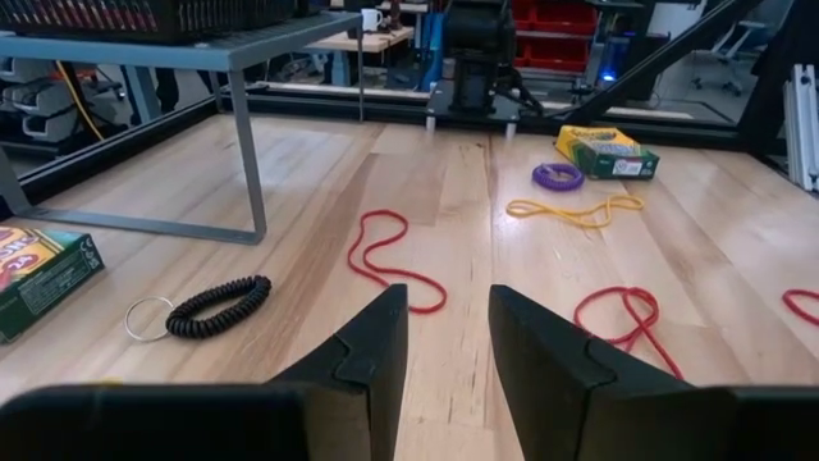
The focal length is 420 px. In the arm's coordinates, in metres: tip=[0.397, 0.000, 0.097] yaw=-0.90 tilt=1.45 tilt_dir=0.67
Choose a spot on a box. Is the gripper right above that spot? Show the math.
Box: at (49, 258)
Spot straight below the gripper: below the image
Error right in the image ≈ -0.224 m
Error up in the image ≈ 0.120 m
Image right, in the arm's axes = (cos(yaw), sin(yaw)) = (cos(-0.90), sin(-0.90)) = (0.622, -0.783)
Image up, in the arm's axes = (-sin(yaw), cos(yaw)) = (0.783, 0.622)
Move = error right * image right + error up * image up = -0.224 * (0.622, -0.783) + 0.120 * (0.783, 0.622) = (-0.045, 0.250) m
New position = tip + move = (0.397, 0.000) + (-0.045, 0.250) = (0.352, 0.250) m
Length of the move = sqrt((-0.045)^2 + 0.250^2) = 0.254 m
Lined up (within 0.02 m)? 0.254 >= 0.02, so no
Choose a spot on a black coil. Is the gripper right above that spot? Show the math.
Black coil: at (251, 287)
Spot straight below the gripper: below the image
Error right in the image ≈ -0.111 m
Error up in the image ≈ 0.129 m
Image right, in the arm's axes = (cos(yaw), sin(yaw)) = (cos(-0.90), sin(-0.90)) = (0.622, -0.783)
Image up, in the arm's axes = (-sin(yaw), cos(yaw)) = (0.783, 0.622)
Move = error right * image right + error up * image up = -0.111 * (0.622, -0.783) + 0.129 * (0.783, 0.622) = (0.032, 0.167) m
New position = tip + move = (0.397, 0.000) + (0.032, 0.167) = (0.429, 0.167) m
Length of the move = sqrt(0.032^2 + 0.167^2) = 0.170 m
Lined up (within 0.02 m)? 0.170 >= 0.02, so no
